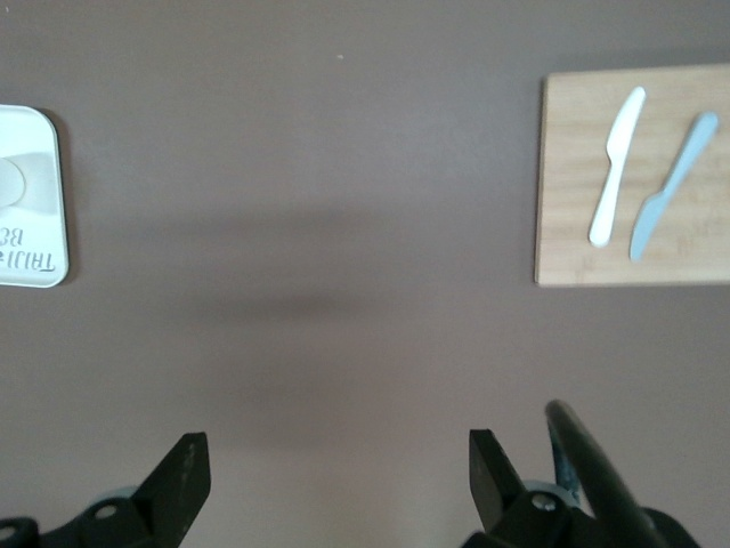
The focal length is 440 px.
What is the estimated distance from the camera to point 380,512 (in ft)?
2.047

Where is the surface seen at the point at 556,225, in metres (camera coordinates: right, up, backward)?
(0.219, 0.059, -0.513)

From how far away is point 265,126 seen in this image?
51.6 cm

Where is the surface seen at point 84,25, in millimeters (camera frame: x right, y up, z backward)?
(-324, 286, -501)

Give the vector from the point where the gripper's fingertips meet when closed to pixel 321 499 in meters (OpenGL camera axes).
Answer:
(-0.056, -0.258, -0.460)

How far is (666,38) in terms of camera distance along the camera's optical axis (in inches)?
18.73

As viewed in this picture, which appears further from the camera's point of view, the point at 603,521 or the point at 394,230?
the point at 394,230

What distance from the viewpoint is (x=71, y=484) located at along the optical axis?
2.099 ft

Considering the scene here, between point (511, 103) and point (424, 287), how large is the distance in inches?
9.24

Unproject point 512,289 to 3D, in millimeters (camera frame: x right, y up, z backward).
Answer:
(179, -17, -545)

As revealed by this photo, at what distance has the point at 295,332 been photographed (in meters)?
0.570

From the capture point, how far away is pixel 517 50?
486 millimetres

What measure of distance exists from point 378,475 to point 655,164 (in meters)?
0.521

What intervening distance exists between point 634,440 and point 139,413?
0.672 meters

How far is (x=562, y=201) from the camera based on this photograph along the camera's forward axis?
1.659 ft

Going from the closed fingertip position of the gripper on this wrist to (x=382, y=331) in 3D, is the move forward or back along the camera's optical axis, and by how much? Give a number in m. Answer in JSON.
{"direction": "forward", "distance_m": 0.401}

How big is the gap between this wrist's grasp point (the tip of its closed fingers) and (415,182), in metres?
0.403

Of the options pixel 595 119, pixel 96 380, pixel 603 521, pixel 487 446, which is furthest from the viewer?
pixel 96 380

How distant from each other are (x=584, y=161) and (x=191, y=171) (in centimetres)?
46.0

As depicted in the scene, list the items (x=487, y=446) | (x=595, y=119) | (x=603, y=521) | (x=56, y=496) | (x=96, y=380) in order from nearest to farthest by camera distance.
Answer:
(x=603, y=521)
(x=487, y=446)
(x=595, y=119)
(x=96, y=380)
(x=56, y=496)

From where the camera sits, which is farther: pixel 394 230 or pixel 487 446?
pixel 394 230

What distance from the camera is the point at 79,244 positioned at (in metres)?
0.559

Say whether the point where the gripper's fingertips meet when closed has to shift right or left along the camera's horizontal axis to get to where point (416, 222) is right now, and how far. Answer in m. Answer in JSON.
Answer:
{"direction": "right", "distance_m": 0.070}

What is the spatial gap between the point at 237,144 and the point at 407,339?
1.040ft

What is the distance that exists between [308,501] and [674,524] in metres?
0.613

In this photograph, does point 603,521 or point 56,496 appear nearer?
point 603,521

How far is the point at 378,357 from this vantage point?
57.3cm
